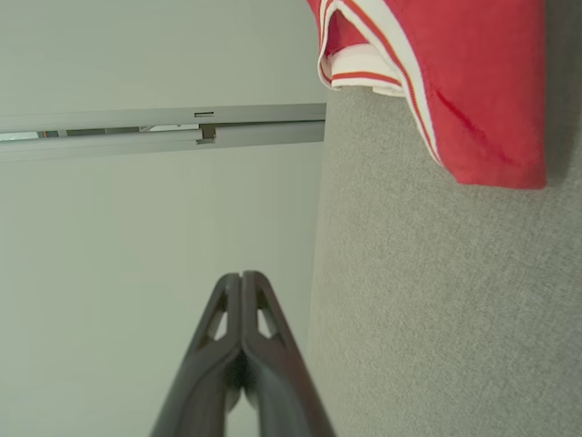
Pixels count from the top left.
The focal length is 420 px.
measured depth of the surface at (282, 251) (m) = 0.930
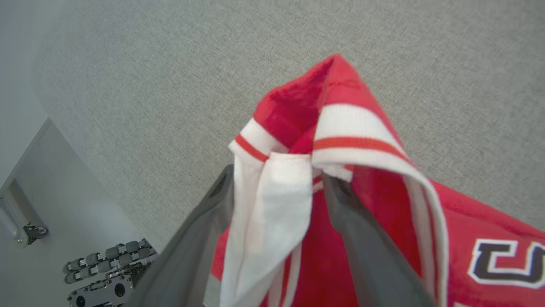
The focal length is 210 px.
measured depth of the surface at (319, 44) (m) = 0.172
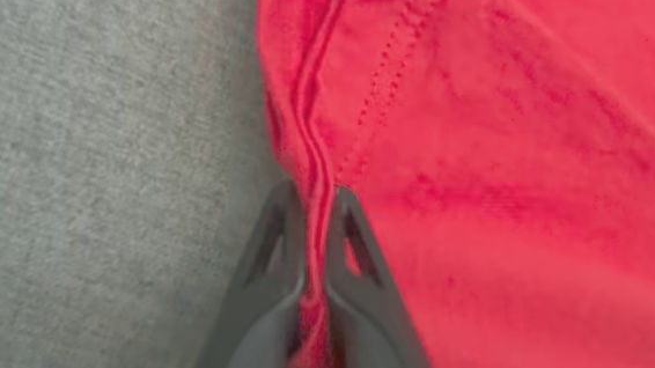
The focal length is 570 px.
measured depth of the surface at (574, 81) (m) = 0.145
